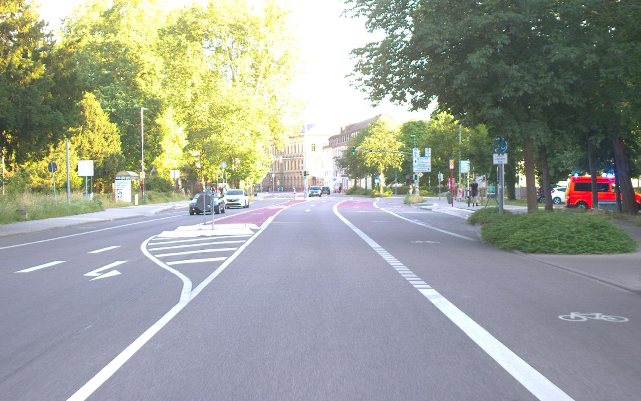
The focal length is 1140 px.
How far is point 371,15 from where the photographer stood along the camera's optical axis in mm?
31381

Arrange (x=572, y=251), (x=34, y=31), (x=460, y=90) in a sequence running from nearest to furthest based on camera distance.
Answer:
(x=572, y=251) → (x=460, y=90) → (x=34, y=31)

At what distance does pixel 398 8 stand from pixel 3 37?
1976 cm

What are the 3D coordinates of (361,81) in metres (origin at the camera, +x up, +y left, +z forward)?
(3.08, -1.17, 30.90)

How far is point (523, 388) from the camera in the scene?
8637 millimetres

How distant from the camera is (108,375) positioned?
9.05 meters

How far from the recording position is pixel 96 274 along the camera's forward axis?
19.8m

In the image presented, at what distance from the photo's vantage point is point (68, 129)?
4632cm

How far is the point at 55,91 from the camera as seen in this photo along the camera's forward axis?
43.5m

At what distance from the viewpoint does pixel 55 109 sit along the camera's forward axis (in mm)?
42752

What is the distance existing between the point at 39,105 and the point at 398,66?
17.6m

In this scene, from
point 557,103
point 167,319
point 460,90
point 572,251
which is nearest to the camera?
point 167,319

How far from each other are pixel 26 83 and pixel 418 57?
17.5 m

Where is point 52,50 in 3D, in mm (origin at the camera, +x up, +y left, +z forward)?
(5768, 10583, 45512)

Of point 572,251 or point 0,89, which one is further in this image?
point 0,89

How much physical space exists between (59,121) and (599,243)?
82.0 ft

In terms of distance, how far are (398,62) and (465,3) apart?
2337 millimetres

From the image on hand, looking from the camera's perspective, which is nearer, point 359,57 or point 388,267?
point 388,267

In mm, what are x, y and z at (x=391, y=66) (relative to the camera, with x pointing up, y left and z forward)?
(3415, -1937, 30342)

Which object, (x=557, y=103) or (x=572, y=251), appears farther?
(x=557, y=103)

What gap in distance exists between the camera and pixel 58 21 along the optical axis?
46.4 metres

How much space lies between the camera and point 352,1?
1288 inches

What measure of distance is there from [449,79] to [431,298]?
1781 centimetres
